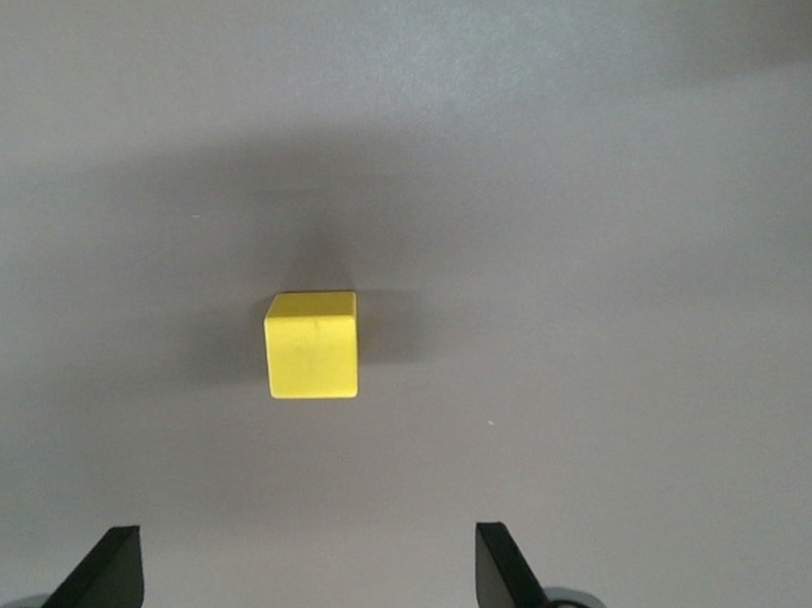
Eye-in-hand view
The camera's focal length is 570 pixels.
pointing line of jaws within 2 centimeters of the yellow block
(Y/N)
N
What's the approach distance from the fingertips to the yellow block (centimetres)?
15.0 centimeters
